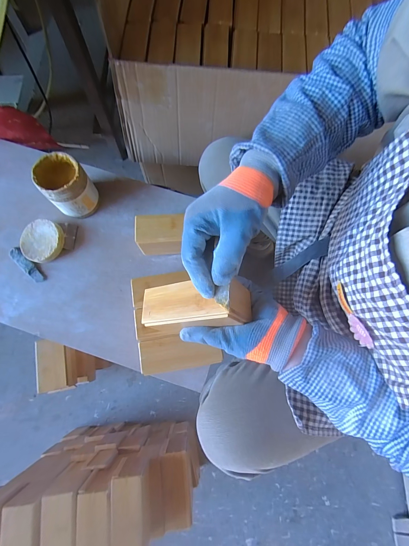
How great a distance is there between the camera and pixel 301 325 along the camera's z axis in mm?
305

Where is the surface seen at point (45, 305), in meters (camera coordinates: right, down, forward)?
(-0.300, 0.061, 0.484)

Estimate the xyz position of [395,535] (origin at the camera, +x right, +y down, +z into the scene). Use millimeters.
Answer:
(539, 739, 724)

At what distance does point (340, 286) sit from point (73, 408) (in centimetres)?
84.5

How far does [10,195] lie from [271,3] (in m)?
0.728

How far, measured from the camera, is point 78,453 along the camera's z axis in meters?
0.572

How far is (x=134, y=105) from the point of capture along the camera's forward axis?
52.6 centimetres

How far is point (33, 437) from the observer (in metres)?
0.770

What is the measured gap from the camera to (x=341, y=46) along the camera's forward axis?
0.284 metres

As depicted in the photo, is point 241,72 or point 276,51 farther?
point 276,51

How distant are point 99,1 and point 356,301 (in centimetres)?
56.0

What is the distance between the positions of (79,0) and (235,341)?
1.242 meters

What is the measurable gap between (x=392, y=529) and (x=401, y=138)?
1042mm

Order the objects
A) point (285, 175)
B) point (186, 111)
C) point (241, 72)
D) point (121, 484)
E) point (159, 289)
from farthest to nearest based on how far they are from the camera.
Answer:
point (186, 111)
point (241, 72)
point (121, 484)
point (159, 289)
point (285, 175)

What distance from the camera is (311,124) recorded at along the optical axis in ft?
0.860

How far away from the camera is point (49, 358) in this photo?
64.6 cm

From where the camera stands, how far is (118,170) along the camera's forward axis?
1.020 metres

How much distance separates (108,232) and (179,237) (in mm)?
172

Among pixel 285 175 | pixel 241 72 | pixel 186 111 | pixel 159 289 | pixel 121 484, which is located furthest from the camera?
pixel 186 111

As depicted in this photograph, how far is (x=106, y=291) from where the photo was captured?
0.489 meters

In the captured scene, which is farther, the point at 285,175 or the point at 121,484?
the point at 121,484

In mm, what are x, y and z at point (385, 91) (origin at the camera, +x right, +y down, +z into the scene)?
(186, -187, 264)

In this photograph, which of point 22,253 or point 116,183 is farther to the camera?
point 116,183
